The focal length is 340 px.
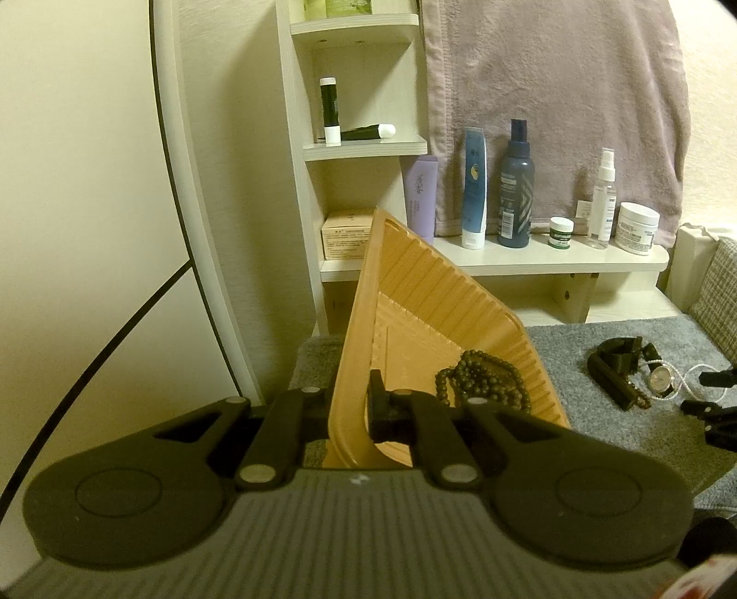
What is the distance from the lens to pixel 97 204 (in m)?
0.23

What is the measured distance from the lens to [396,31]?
26.1 cm

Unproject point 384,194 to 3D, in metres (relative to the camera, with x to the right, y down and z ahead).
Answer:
(0.026, -0.120, 0.413)

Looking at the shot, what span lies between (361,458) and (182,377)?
1.204ft

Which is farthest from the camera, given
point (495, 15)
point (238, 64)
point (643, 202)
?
point (643, 202)

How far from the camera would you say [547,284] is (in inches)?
17.95

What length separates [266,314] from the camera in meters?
0.51

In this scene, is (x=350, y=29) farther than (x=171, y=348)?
No

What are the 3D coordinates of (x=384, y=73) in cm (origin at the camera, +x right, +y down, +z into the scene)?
(2.4, -25.1, 33.7)

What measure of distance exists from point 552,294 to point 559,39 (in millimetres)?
361

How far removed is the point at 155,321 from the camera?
1.081 feet

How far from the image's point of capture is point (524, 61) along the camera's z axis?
30.2cm

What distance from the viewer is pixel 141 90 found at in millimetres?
268

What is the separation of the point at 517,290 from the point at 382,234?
0.28 m

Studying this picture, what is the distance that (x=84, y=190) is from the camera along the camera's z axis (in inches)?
8.53

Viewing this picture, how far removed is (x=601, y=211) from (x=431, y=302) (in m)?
0.26

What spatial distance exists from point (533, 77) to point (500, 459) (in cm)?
41.9

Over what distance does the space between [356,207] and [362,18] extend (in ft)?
0.77

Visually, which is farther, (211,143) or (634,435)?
(211,143)

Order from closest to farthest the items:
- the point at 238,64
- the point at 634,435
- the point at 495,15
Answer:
the point at 634,435
the point at 495,15
the point at 238,64

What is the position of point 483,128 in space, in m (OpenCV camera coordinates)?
(0.140, -0.190, 0.350)

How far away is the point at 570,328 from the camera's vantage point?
0.38 m

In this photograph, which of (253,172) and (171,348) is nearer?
(171,348)
